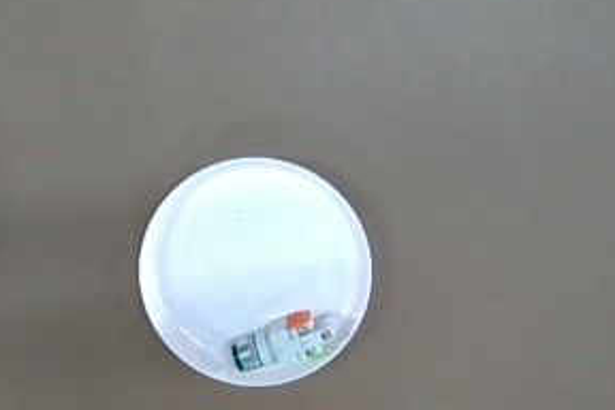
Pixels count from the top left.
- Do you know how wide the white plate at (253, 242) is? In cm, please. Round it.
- approximately 18 cm
